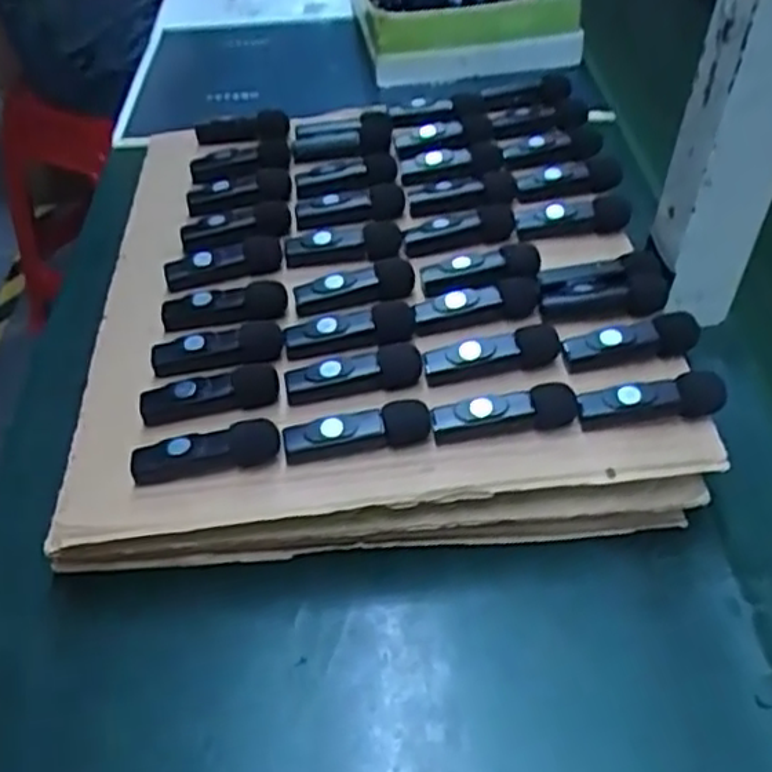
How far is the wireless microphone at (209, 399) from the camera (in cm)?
38.5
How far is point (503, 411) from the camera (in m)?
0.357
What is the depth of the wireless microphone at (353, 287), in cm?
43.0
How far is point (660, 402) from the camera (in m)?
0.358
